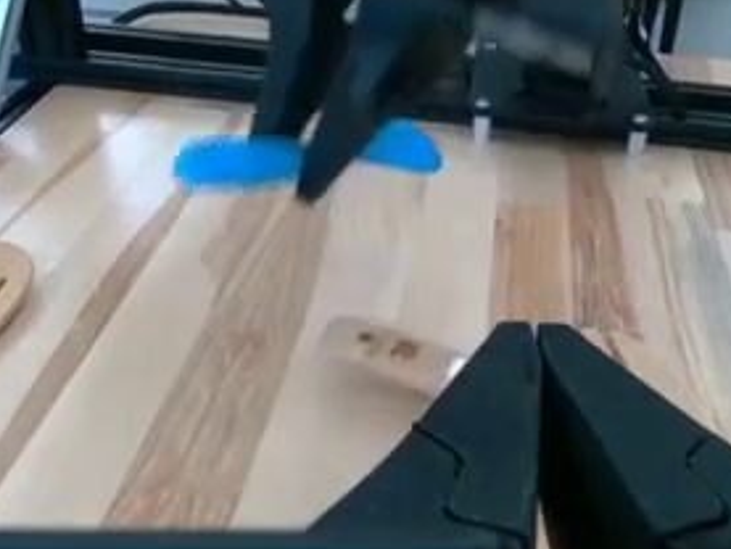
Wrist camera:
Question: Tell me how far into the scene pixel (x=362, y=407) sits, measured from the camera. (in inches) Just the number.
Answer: 14.8

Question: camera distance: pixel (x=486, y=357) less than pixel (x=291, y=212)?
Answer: yes

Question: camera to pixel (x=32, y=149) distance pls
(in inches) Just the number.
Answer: 21.8

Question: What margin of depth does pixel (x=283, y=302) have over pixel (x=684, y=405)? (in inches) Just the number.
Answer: 2.3

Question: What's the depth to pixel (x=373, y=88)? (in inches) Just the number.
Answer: 11.5

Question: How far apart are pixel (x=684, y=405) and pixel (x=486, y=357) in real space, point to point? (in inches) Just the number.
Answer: 12.5

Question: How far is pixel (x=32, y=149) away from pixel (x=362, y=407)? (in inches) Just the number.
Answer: 11.9

